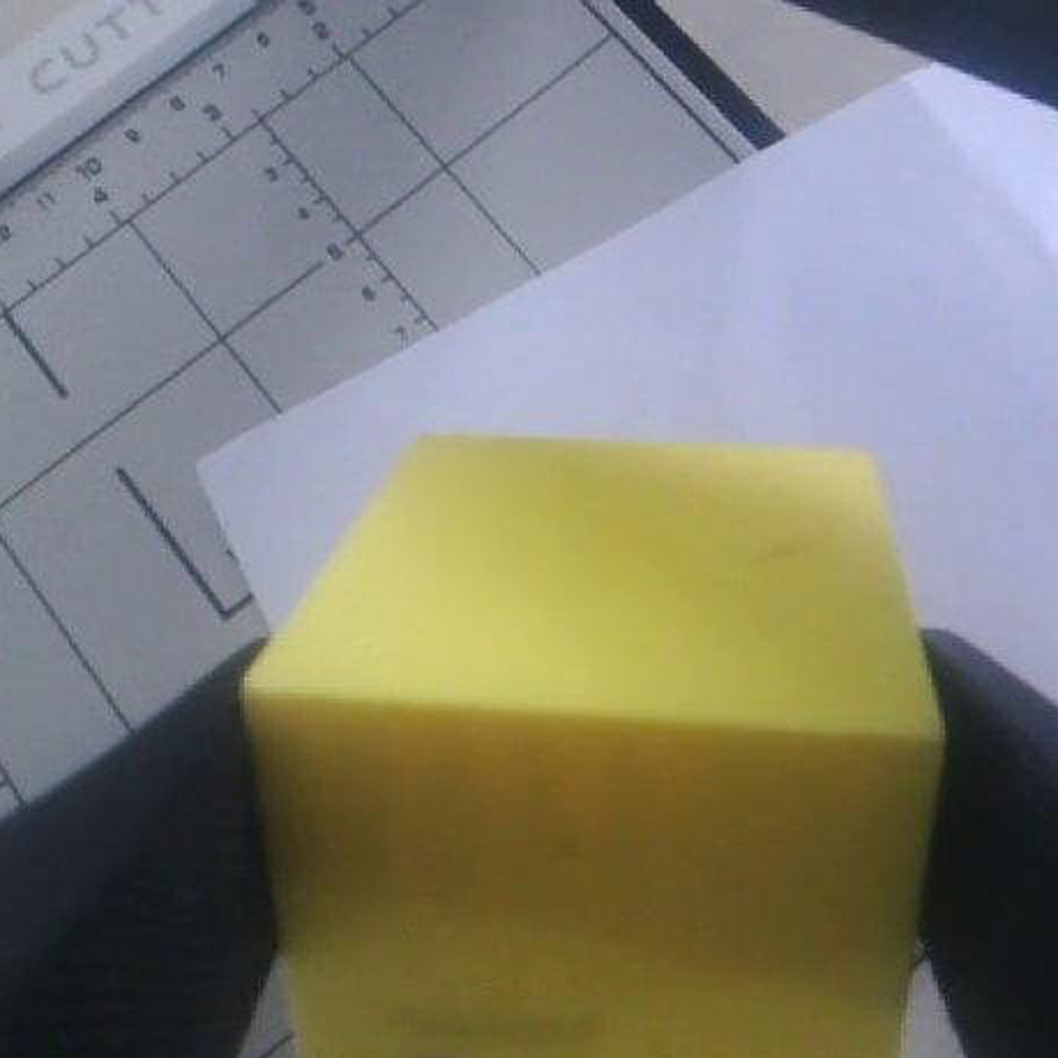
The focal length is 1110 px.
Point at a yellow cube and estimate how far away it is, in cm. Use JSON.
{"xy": [625, 600], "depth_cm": 11.2}
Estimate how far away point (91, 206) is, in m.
0.211
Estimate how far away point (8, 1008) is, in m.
0.067
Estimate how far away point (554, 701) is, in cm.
9.8
